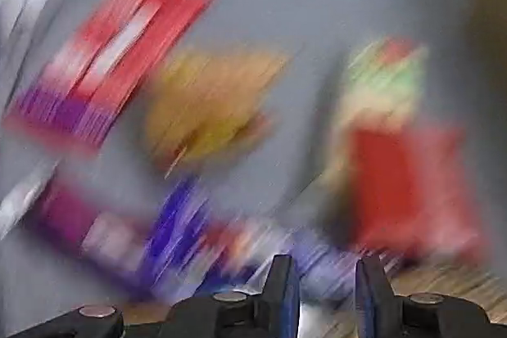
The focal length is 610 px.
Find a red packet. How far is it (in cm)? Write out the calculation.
Pixel: (412, 188)
Endpoints: (354, 197), (470, 193)
Span in the image = sqrt((470 - 354)^2 + (197 - 193)^2) = 116 px
Actual span: about 5.1 cm
Distance from the camera = focal length * actual span / span in the image = 610 * 5.1 / 116 = 26.8 cm
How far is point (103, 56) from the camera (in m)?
0.326
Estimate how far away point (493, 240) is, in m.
0.291
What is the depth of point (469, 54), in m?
0.383
